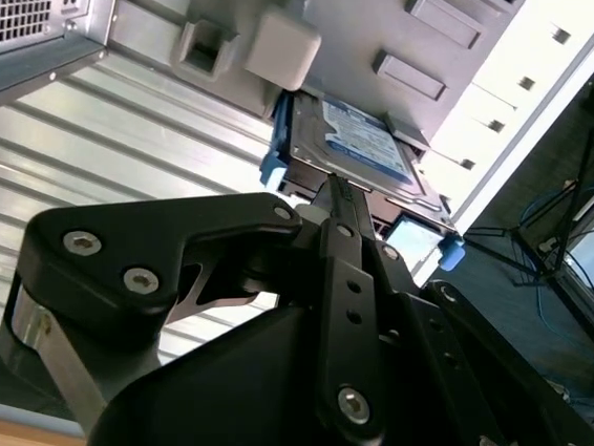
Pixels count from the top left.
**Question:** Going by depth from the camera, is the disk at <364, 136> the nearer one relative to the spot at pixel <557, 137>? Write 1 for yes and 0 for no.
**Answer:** 1

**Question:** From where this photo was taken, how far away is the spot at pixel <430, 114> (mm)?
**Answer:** Estimated at 338 millimeters.

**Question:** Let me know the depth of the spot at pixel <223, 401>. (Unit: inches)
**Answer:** Roughly 2.5 inches from the viewpoint.

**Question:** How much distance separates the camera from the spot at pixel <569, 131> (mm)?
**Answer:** It's about 1180 millimeters away.

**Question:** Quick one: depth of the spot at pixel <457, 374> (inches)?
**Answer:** The depth is 3.1 inches.

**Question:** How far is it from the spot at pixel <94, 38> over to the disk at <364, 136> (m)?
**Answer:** 0.211 meters

